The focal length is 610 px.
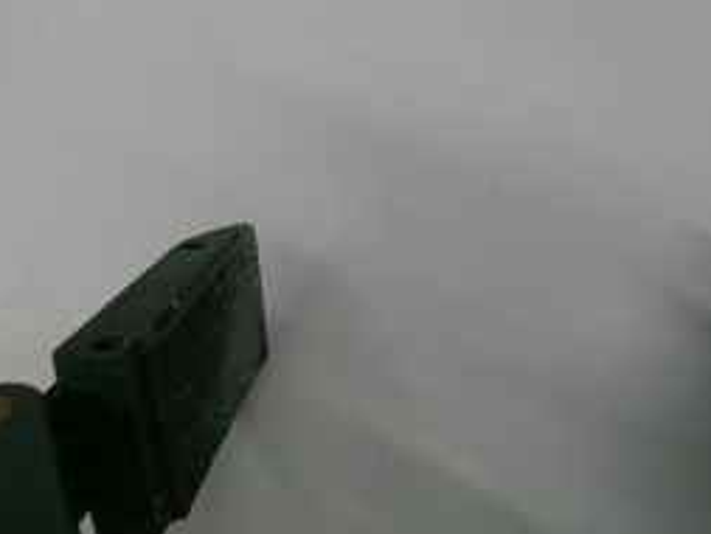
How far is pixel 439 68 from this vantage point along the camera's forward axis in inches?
6.27

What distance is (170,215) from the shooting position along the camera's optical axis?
154 mm

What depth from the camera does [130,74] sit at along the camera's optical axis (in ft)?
0.555

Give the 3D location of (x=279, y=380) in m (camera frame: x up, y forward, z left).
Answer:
(-0.025, 0.138, 0.016)

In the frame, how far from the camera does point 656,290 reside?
0.436ft

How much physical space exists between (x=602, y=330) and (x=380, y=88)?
8.3 cm

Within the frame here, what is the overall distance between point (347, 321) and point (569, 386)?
0.168 feet

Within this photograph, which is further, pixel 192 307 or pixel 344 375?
pixel 344 375

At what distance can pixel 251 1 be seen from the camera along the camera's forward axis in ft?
0.568

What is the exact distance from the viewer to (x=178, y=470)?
80 millimetres

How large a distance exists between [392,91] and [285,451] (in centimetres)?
9.1

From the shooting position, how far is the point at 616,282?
13.5 cm

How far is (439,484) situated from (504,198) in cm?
6.7

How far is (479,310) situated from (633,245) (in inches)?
1.60

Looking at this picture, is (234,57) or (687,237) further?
(234,57)

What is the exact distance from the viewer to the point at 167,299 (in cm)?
8.1

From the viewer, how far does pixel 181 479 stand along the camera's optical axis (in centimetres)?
8.1

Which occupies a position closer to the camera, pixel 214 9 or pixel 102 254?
pixel 102 254

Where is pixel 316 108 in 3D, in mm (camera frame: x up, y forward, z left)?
(41, 160, 10)

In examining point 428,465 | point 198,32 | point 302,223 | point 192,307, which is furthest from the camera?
point 198,32

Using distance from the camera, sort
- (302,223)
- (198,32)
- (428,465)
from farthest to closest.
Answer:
1. (198,32)
2. (302,223)
3. (428,465)

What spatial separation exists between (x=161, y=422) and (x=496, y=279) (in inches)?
3.34

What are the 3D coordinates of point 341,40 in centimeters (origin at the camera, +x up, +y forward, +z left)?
(6.1, 16.5, 0.3)
